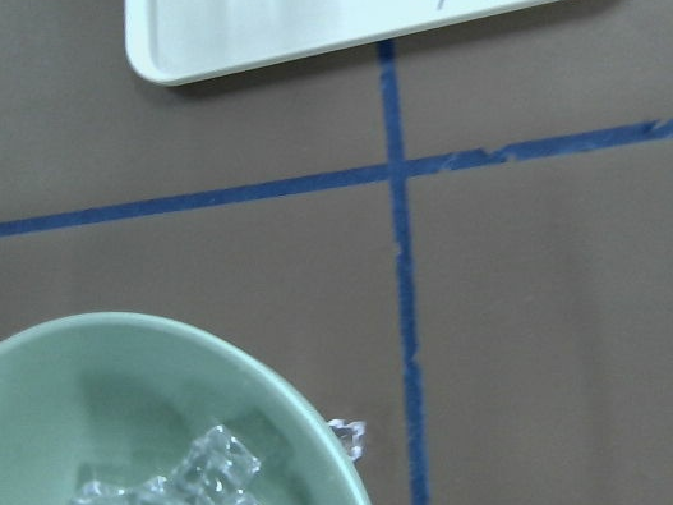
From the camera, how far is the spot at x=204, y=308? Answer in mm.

357

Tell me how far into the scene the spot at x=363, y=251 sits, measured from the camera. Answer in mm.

336

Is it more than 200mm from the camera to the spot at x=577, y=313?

Yes

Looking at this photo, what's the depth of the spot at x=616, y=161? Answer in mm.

307

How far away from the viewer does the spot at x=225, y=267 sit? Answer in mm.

357

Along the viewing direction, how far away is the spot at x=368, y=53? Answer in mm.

350

